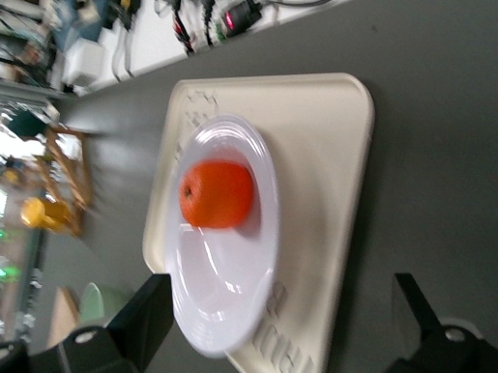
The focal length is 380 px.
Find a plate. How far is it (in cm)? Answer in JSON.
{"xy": [220, 269], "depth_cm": 40.1}
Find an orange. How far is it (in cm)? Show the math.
Pixel: (216, 190)
Endpoints: (179, 194), (252, 194)
Apparent span = 252 − 179 = 73 px
Actual span ≈ 7.1 cm
Distance = focal length × actual span ÷ apparent span = 380 × 7.1 ÷ 73 = 37.0 cm
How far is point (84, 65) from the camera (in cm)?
102.2
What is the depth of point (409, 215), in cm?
24.1
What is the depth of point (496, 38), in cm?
21.6
